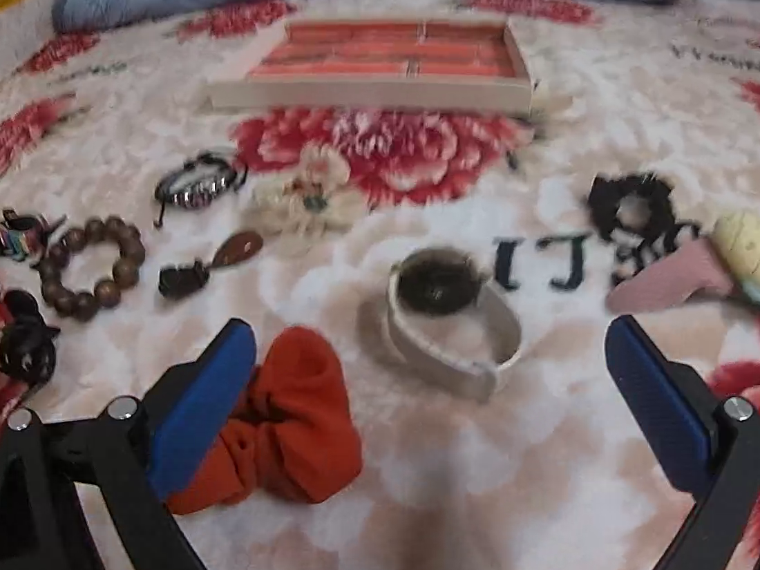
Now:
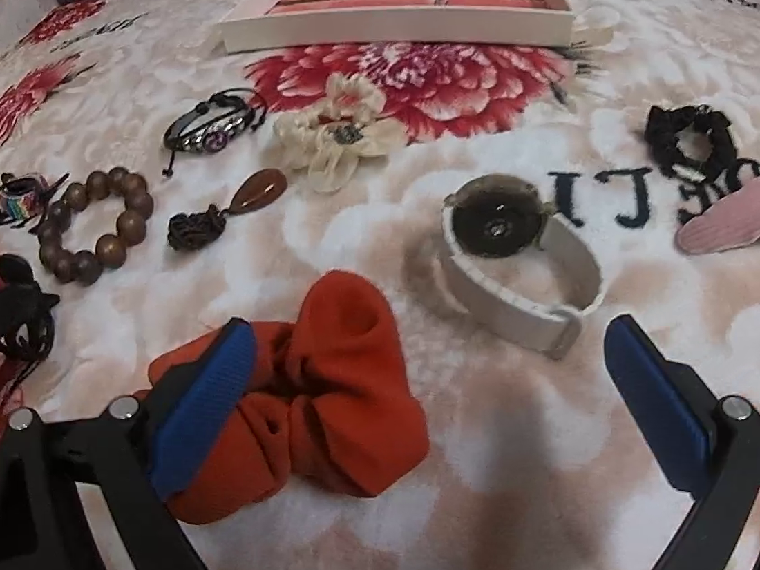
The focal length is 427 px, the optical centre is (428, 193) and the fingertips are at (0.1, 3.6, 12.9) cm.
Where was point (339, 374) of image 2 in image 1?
[296, 406]
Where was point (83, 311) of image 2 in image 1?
[82, 344]
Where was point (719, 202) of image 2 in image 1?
[652, 265]
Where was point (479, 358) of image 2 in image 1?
[413, 400]
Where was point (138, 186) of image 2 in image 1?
[132, 236]
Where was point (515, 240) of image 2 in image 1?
[453, 302]
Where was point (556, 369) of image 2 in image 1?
[480, 411]
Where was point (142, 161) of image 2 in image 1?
[135, 211]
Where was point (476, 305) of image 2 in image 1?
[412, 357]
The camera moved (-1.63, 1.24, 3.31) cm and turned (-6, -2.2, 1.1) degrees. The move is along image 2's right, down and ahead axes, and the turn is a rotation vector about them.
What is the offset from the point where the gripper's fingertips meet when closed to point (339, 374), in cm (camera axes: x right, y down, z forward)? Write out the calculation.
Match in image 1: (296, 406)
Lens distortion: too large to triangulate
Depth by eye ≈ 10.7 cm
Right of the camera ≈ -2.4 cm
Down from the camera ≈ 4.9 cm
Offset = (right, down, depth) - fingertips = (-2.4, 4.9, 10.7) - (0.1, 3.6, 12.9) = (-2.5, 1.3, -2.2) cm
Is that point where the fingertips would close? maybe
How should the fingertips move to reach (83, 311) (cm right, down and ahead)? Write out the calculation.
Match in image 1: (82, 344)
Lens distortion: too large to triangulate
Depth by eye ≈ 16.4 cm
Right of the camera ≈ -18.3 cm
Down from the camera ≈ 6.3 cm
Offset = (right, down, depth) - fingertips = (-18.3, 6.3, 16.4) - (0.1, 3.6, 12.9) = (-18.4, 2.7, 3.5) cm
Is that point where the fingertips would close? no
